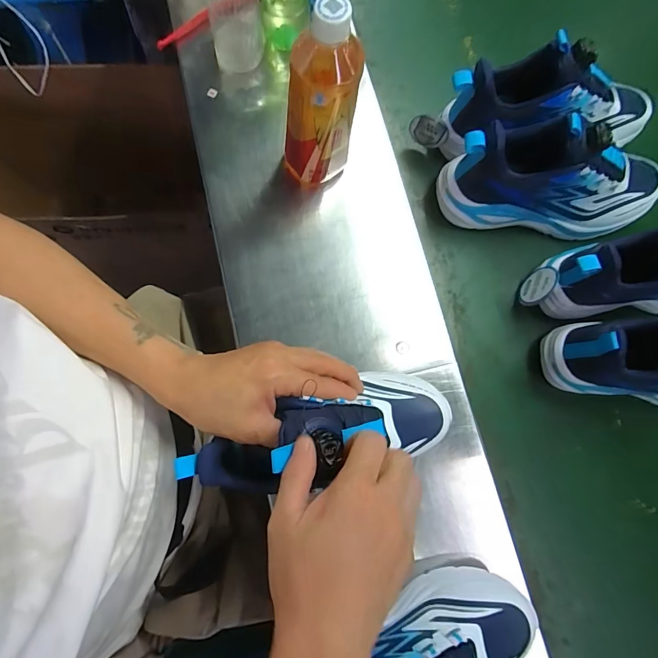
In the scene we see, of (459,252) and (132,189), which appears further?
(132,189)

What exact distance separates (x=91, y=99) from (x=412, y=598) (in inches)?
41.92

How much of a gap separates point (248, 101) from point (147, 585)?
557 mm

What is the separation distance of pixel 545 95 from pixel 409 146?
0.154 m

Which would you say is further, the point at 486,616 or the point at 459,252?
the point at 459,252

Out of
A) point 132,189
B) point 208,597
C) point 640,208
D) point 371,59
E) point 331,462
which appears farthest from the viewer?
point 132,189

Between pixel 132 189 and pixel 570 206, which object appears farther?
pixel 132 189

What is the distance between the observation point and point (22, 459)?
227 millimetres

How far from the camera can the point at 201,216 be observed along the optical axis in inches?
27.87

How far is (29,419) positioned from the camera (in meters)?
0.241

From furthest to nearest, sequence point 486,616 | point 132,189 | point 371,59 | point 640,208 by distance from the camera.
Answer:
1. point 132,189
2. point 371,59
3. point 640,208
4. point 486,616

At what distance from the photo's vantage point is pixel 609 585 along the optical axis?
43.8 centimetres

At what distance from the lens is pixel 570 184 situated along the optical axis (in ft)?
1.417

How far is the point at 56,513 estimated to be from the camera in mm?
227

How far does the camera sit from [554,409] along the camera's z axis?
47.2 cm

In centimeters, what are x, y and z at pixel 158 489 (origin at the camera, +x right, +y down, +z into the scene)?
(-14.8, 13.9, 31.6)

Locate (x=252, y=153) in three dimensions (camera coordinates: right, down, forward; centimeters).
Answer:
(-9.7, -21.7, 46.8)

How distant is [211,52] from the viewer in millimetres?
488

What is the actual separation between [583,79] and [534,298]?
0.233 m

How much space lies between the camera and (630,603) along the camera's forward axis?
17.21 inches

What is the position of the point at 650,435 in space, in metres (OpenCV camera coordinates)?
(0.371, 0.124, 0.474)

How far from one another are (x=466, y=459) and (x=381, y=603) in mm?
218

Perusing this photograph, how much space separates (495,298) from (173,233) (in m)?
0.597
